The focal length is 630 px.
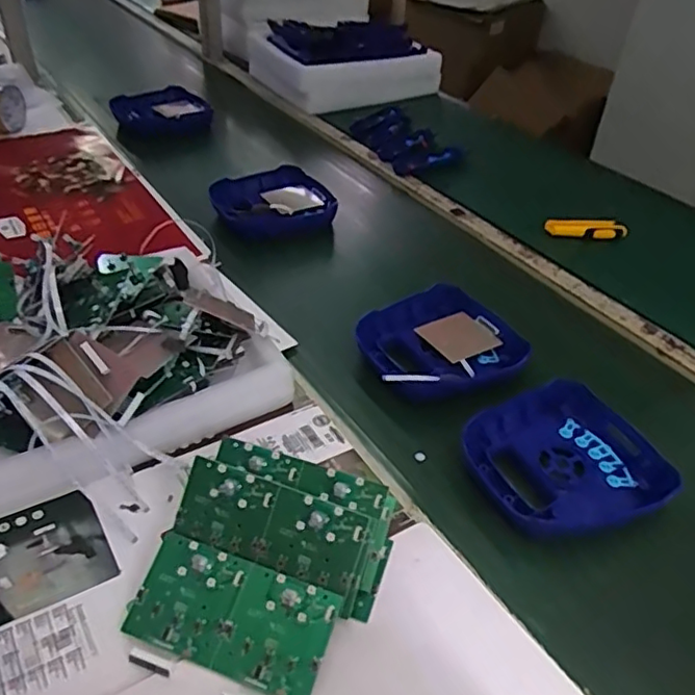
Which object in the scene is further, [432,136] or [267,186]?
[432,136]

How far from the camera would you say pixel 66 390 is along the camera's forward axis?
545mm

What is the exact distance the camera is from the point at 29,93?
1283 millimetres

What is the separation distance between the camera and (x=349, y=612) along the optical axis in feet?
1.57

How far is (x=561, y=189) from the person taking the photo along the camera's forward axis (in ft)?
3.68

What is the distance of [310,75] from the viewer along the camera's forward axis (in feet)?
4.17

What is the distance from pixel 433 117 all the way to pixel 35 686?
1.24 meters

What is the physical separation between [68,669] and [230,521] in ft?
0.50

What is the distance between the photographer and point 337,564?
475 millimetres

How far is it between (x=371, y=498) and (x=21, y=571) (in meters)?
0.29

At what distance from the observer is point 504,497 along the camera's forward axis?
58.2 centimetres

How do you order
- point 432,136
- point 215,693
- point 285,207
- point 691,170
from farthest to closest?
1. point 691,170
2. point 432,136
3. point 285,207
4. point 215,693

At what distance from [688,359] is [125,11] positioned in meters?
1.79

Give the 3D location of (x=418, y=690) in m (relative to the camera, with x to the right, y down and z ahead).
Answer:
(0.052, 0.251, 0.458)

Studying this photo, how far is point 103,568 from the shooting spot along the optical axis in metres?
0.52

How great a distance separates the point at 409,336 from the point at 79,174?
656 millimetres

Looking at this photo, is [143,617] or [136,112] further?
[136,112]

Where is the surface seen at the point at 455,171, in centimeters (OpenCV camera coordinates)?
(19.1, -31.3, 113.8)

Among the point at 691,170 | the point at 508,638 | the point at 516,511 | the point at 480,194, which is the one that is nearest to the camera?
the point at 508,638

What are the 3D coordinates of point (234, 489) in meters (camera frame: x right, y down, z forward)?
(-0.089, 0.112, 0.494)

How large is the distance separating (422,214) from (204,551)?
0.80 metres

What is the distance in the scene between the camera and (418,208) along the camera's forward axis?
1139mm

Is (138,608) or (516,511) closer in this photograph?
(138,608)
